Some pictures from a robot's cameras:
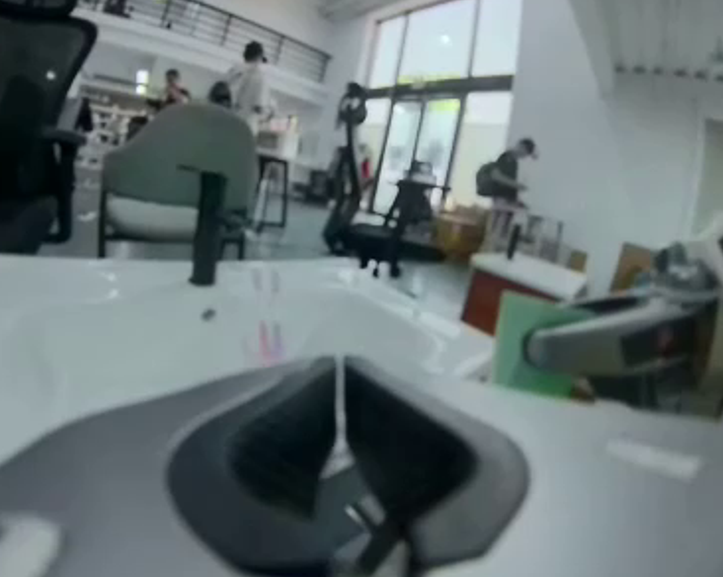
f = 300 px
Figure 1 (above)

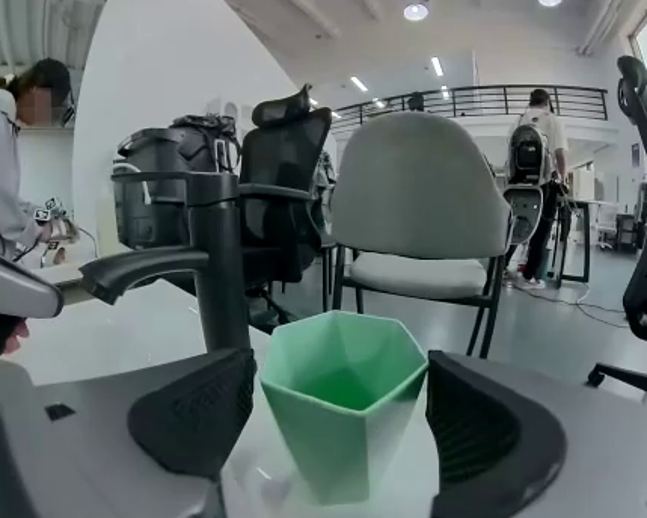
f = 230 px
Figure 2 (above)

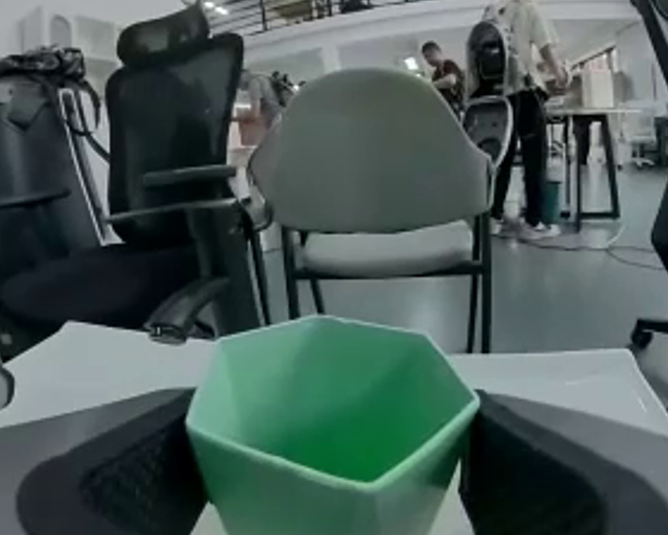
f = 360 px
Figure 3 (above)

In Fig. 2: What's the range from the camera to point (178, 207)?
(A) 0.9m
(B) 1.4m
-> A
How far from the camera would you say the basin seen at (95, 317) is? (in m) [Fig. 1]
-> 0.3m
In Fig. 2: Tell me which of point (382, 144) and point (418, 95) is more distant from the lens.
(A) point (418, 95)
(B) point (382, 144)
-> A
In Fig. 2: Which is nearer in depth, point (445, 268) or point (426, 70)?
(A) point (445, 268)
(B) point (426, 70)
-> A
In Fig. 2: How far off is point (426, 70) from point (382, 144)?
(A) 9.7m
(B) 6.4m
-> B
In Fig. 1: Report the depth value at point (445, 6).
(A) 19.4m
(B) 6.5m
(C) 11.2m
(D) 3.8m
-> D
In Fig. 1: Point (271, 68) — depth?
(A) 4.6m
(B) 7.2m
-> A
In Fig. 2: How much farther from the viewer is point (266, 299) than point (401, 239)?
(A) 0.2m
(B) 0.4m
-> B
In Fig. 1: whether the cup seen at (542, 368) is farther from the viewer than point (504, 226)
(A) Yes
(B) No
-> B
